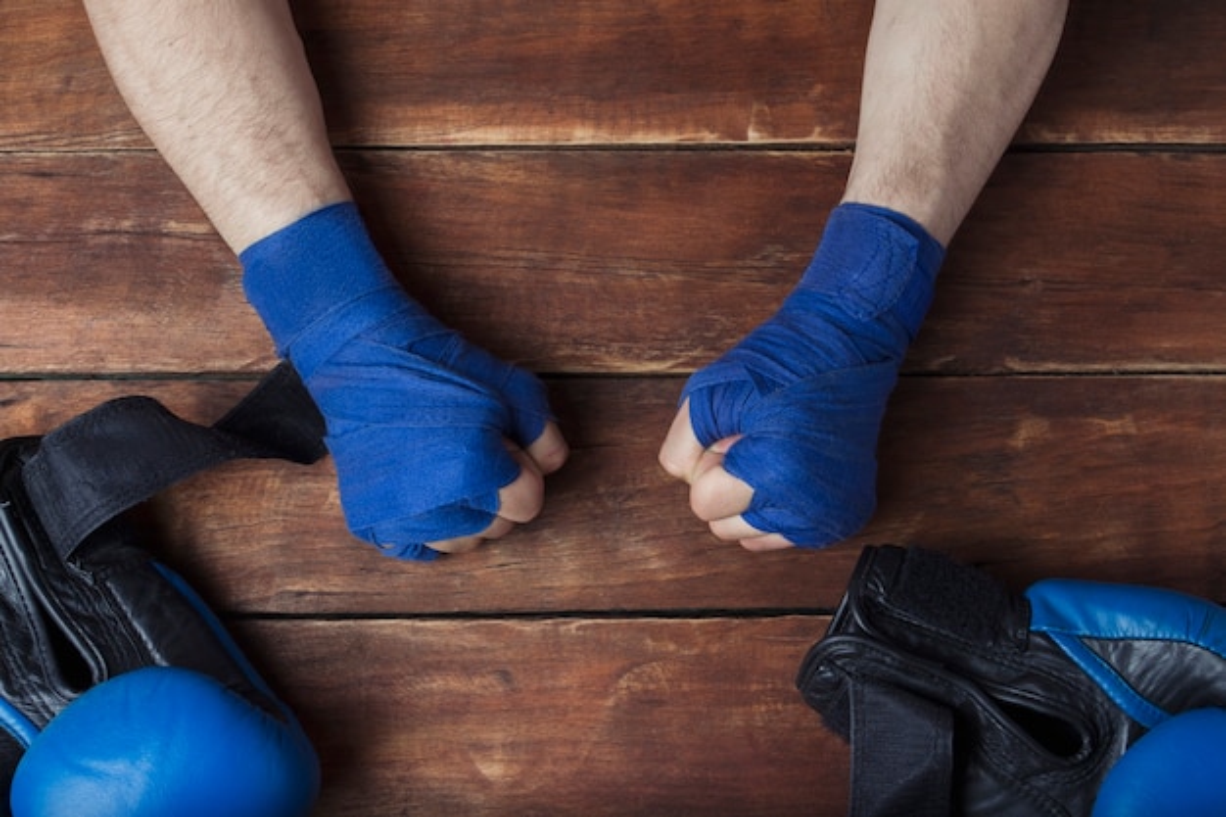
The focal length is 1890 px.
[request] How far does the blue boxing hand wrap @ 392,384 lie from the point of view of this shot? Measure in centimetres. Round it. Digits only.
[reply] 84
